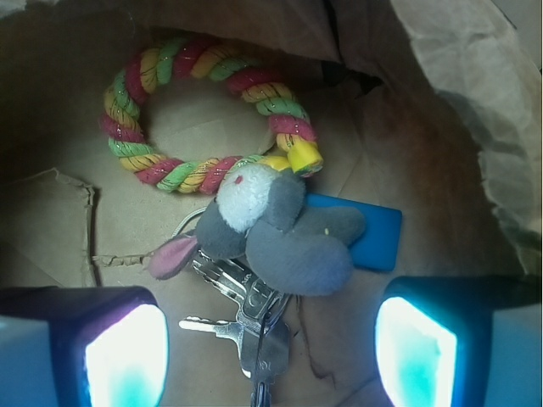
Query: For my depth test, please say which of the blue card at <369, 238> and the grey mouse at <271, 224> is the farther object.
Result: blue card
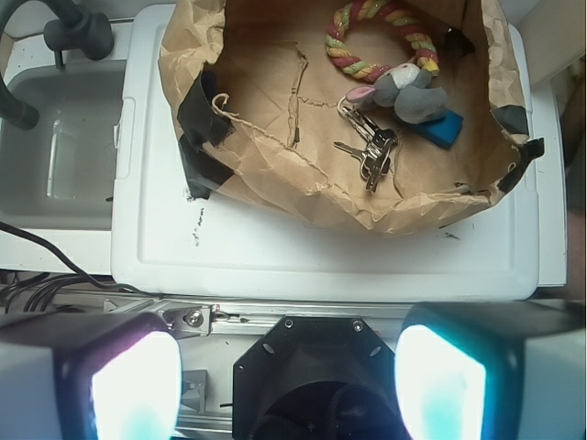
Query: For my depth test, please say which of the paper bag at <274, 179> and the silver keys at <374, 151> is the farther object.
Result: silver keys
